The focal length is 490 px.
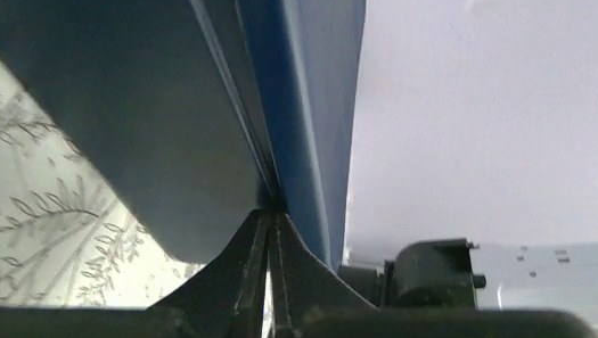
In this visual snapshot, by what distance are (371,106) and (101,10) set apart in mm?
605

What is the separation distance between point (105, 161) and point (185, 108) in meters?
0.041

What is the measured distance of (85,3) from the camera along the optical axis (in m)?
0.090

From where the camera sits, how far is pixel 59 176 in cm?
12.8

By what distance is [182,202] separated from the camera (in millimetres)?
154

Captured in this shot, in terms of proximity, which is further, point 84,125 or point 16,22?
point 84,125

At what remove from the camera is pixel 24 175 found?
0.381 ft

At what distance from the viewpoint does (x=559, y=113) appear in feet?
2.081

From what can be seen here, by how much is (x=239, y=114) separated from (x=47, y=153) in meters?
0.053

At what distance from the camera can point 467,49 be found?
0.612m

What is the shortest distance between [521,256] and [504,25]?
0.318m

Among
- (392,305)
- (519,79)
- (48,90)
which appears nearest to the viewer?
(48,90)

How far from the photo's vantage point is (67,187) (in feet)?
0.433

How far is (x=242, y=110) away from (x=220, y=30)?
2.3 cm

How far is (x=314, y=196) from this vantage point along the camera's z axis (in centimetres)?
14.1

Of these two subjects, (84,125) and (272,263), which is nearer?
(272,263)

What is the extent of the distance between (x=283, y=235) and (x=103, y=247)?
0.067m

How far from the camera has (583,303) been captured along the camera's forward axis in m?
0.364

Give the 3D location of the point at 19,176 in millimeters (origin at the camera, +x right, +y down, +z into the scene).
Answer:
(-67, 2, 114)

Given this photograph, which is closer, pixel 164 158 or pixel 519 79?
pixel 164 158

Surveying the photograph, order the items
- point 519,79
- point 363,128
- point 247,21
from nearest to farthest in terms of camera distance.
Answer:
point 247,21 < point 519,79 < point 363,128

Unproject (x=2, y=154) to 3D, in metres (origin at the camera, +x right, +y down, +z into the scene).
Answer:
(-0.068, -0.003, 0.109)

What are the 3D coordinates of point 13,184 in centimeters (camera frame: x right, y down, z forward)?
(-6.8, 0.4, 11.2)
